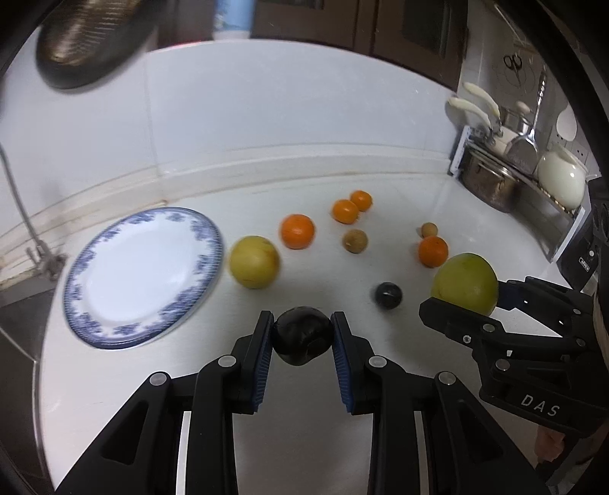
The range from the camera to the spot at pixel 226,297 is 21.1 centimeters.
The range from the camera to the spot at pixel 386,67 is 30.7 centimeters.
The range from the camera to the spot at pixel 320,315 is 10.9 centimeters.
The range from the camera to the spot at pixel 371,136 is 41.1 centimeters.
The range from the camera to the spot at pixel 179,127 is 26.9 centimeters.
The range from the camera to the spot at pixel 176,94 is 23.1 centimeters.
